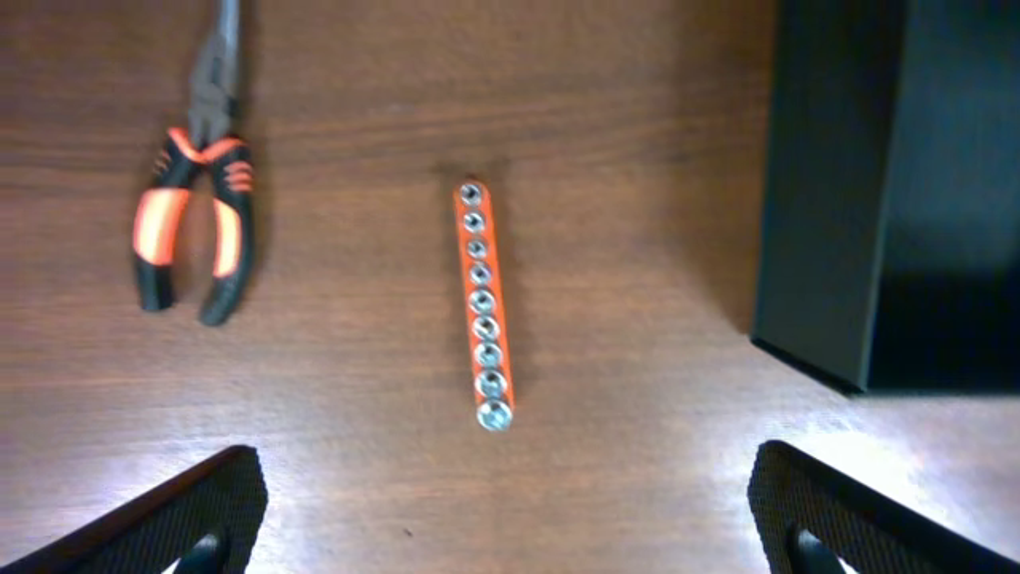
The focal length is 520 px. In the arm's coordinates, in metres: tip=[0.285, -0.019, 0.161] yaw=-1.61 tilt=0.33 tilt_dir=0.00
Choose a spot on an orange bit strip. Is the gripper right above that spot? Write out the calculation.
Orange bit strip: pixel (482, 303)
Spot straight below the gripper: (514, 310)
Error right in the picture: about -0.015 m
Error up in the picture: about 0.006 m
Picture right, in the arm's axes = (cos(yaw), sin(yaw)) = (cos(-1.61), sin(-1.61)) = (-0.039, -0.999)
Picture up, in the arm's axes = (-sin(yaw), cos(yaw)) = (0.999, -0.039)
Move = error right * picture right + error up * picture up = -0.015 * (-0.039, -0.999) + 0.006 * (0.999, -0.039) = (0.007, 0.015) m
New position = tip + move = (0.285, -0.019) + (0.007, 0.015) = (0.292, -0.004) m
Length of the move = sqrt(0.007^2 + 0.015^2) = 0.017 m
Lined up (within 0.02 m)? 0.017 < 0.02, so yes
